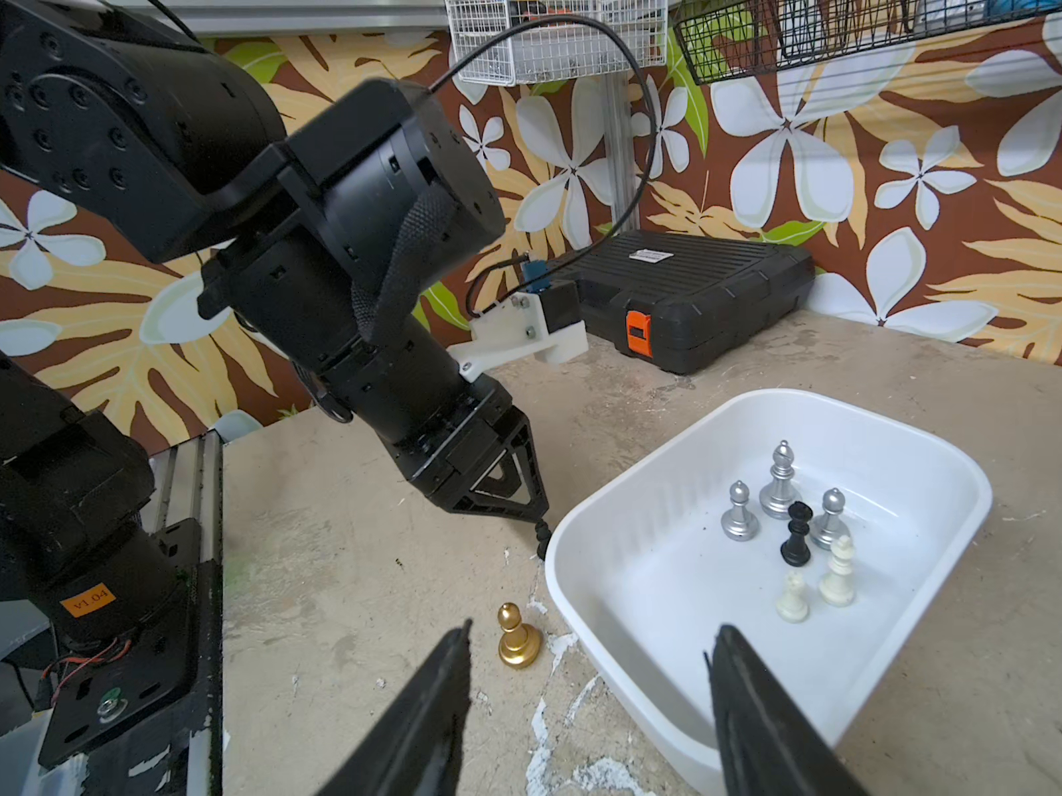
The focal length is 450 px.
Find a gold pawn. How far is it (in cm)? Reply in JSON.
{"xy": [516, 637], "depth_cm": 26.9}
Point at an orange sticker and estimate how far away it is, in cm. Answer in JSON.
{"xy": [87, 597], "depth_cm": 29.9}
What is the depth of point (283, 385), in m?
0.62
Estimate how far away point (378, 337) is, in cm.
20.5
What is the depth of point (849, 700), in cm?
17.2
